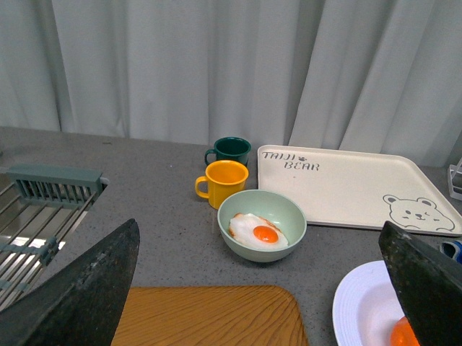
Prompt: How far above or below the gripper's pointing line is the plate seen at (x=366, y=309) in the wrist camera image in centimetres? Use a full sentence.
Response: Viewed through the wrist-mounted camera, the plate seen at (x=366, y=309) is displaced vertically from the gripper's boresight by 26.3 cm down.

Prompt: Along the approach axis only, how far from the fingertips to the plate seen at (x=366, y=309) in centimetres? Use a full sentence.
Response: Along the gripper's pointing direction, the plate seen at (x=366, y=309) lies ahead of the fingertips by 15.3 cm.

Prompt: Test item: indicate whether the plate seen at (x=366, y=309) is located left or right of the gripper. Use a full sentence.
Response: Horizontally, the plate seen at (x=366, y=309) is offset from the gripper to the right.

